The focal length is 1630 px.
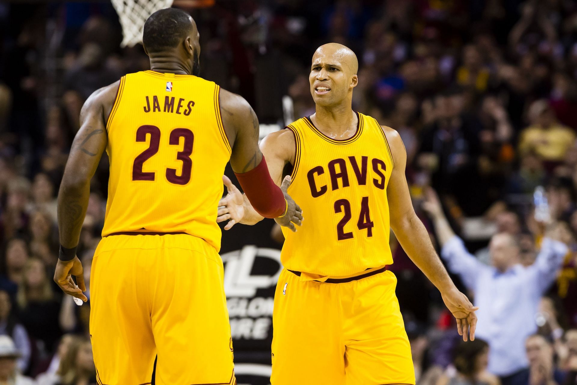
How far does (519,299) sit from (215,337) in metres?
9.68

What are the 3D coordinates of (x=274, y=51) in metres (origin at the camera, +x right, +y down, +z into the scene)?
(-0.14, -1.49, 17.12)

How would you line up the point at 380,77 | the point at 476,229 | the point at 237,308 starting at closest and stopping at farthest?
the point at 237,308 < the point at 476,229 < the point at 380,77

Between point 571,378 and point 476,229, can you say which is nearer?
point 571,378

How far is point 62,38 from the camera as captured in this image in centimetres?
2873

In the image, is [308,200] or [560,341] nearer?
[308,200]

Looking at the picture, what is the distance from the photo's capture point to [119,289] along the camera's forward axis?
790 centimetres

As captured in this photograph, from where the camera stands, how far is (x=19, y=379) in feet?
55.5

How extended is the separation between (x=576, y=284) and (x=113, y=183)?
10744 millimetres

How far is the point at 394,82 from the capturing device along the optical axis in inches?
1046

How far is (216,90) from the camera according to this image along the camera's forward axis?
8.31 meters

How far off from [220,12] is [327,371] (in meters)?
6.96

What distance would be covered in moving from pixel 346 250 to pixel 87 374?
7.89m

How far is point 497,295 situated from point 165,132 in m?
9.97

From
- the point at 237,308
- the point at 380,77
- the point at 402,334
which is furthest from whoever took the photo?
the point at 380,77

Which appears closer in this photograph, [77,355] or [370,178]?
[370,178]

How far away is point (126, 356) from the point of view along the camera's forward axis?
800 cm

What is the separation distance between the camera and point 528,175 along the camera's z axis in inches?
878

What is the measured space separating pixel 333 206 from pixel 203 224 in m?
1.95

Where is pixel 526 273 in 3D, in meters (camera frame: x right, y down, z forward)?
(2.55, 0.86, 17.36)

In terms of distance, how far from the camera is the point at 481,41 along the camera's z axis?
88.0 feet

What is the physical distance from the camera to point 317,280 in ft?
32.6

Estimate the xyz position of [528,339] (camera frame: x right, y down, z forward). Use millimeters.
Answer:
(2344, 1431, 15883)
